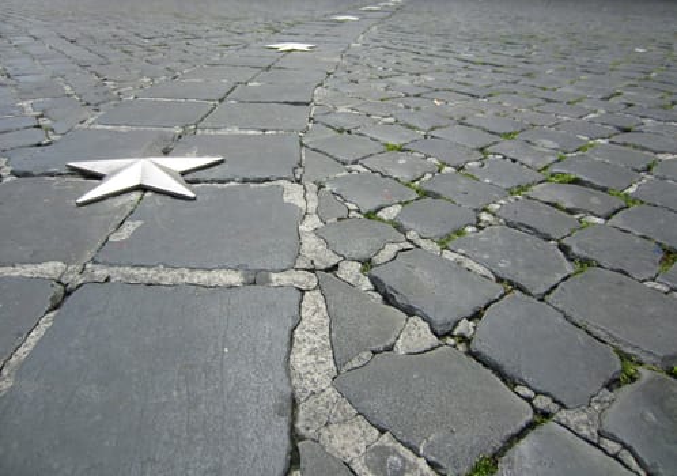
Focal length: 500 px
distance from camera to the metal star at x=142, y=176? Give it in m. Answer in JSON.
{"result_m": 0.547}

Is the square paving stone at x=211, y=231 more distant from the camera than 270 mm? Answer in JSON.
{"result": true}

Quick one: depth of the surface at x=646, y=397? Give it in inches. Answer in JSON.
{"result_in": 13.4}

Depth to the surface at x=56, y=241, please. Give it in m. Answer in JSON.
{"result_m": 0.453}

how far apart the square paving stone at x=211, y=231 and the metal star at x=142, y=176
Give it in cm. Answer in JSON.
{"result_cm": 13.3}

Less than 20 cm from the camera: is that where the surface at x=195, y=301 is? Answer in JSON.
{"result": false}

